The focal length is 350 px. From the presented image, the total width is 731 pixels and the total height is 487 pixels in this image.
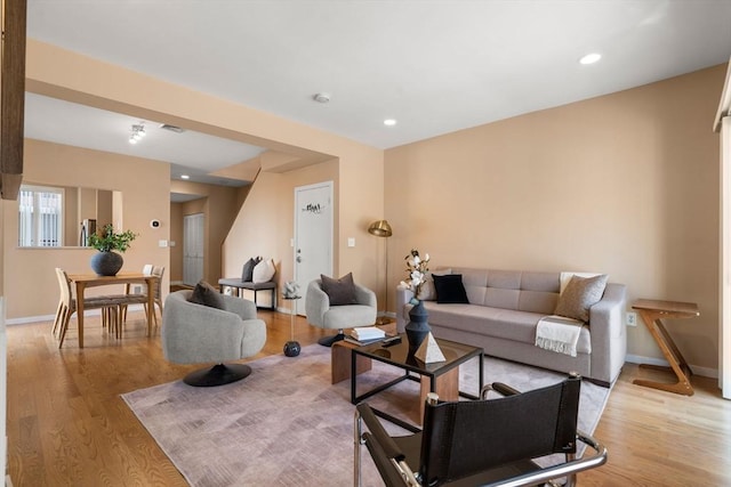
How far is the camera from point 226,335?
270cm

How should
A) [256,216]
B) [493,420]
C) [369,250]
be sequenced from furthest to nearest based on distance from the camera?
[256,216] → [369,250] → [493,420]

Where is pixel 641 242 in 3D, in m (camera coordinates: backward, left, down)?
(-3.28, -2.59, -0.01)

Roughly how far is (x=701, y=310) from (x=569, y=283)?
1022 mm

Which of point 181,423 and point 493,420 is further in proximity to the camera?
point 181,423

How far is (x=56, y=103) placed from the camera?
12.2 feet

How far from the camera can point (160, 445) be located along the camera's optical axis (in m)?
1.99

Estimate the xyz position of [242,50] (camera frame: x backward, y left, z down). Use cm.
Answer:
(-266, 94, -147)

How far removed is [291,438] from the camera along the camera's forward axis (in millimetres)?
2057

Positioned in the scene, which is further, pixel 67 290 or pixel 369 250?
pixel 369 250

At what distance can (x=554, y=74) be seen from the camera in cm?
306

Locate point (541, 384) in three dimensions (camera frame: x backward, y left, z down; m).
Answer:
(-2.84, -1.44, 1.15)

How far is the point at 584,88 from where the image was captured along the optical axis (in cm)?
333

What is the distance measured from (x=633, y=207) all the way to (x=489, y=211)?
4.68 feet

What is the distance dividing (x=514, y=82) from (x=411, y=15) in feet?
4.70

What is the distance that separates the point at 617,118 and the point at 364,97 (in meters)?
2.48

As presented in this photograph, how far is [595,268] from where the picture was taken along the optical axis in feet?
11.6

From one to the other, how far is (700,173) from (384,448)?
3660mm

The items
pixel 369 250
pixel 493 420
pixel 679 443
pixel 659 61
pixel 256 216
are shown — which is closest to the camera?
pixel 493 420

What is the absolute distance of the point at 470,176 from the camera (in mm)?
4488

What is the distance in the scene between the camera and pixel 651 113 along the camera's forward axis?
3.24 meters

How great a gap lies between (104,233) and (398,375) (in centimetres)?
395

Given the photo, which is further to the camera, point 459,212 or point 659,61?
point 459,212
